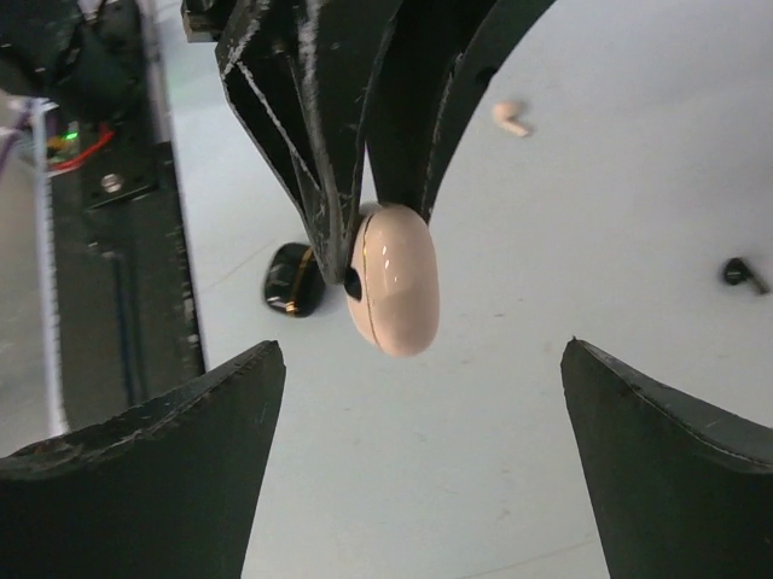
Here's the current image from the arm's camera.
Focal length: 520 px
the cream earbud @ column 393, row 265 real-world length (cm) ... 4.9
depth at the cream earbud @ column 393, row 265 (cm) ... 16.3
